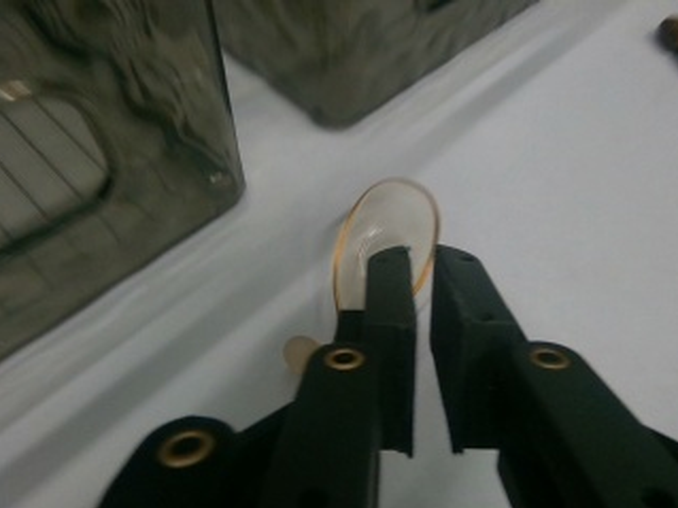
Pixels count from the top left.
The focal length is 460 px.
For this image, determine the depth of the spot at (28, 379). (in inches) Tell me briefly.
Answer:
From where the picture was taken, the spot at (28, 379) is about 4.7 in away.
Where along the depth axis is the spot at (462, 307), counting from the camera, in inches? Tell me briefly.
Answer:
Along the camera's viewing axis, the spot at (462, 307) is 3.0 in out.
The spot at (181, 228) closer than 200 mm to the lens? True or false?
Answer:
True.
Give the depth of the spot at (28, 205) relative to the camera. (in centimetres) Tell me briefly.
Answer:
Along the camera's viewing axis, the spot at (28, 205) is 12.7 cm out.
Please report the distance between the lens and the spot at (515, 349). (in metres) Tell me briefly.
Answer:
The camera sees the spot at (515, 349) at a depth of 0.067 m.
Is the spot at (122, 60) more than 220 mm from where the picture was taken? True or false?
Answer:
False.
